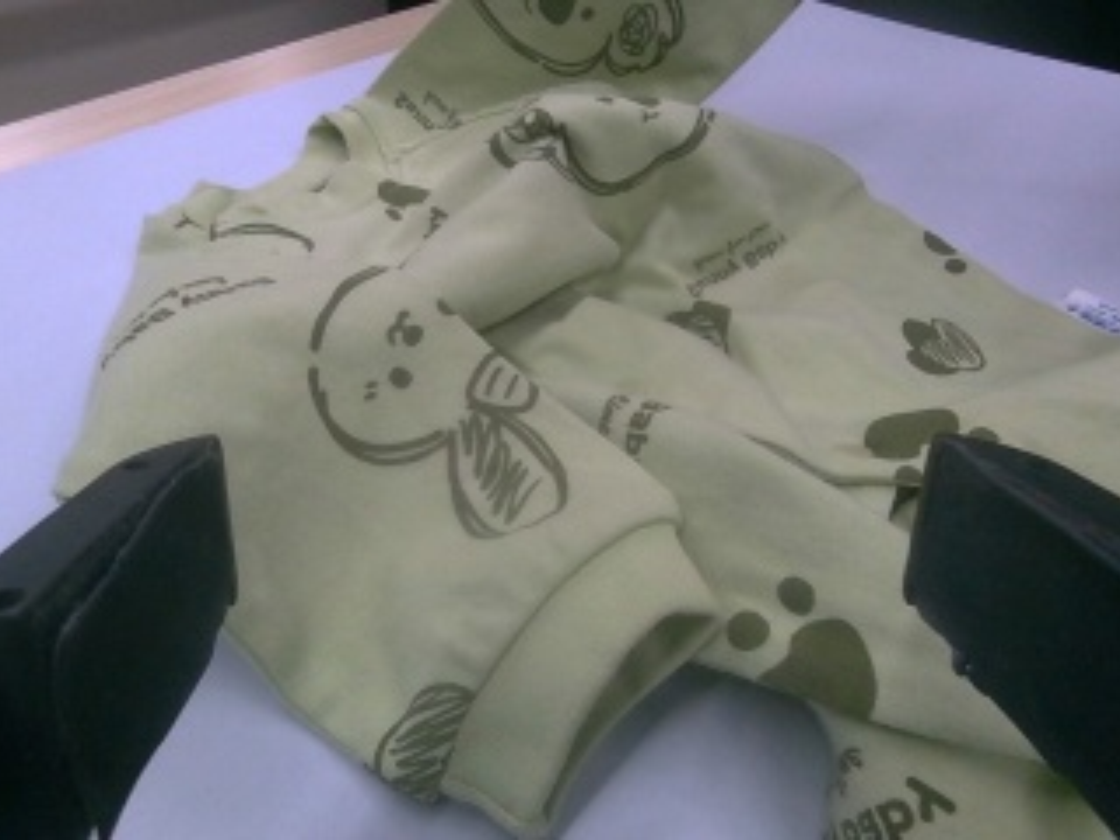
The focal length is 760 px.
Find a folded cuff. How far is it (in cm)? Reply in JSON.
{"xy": [589, 666], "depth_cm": 13.1}
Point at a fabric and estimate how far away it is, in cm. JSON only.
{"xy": [729, 267], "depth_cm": 26.0}
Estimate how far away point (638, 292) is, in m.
0.25
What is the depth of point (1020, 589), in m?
0.08
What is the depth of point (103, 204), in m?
0.29
